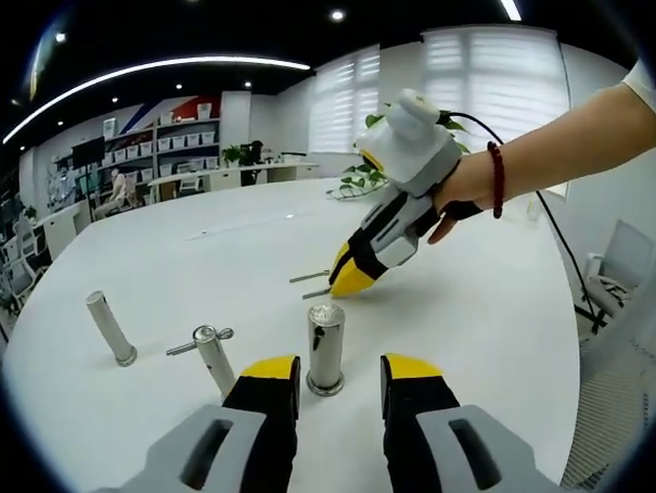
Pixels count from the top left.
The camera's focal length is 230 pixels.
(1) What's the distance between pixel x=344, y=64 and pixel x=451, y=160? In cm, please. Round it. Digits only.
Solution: 406
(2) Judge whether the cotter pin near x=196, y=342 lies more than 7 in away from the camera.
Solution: No
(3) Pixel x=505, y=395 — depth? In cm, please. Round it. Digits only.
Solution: 11
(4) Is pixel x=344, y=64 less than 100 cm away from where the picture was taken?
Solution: No
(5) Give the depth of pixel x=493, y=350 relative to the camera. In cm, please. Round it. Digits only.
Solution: 15
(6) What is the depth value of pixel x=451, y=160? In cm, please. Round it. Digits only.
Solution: 16
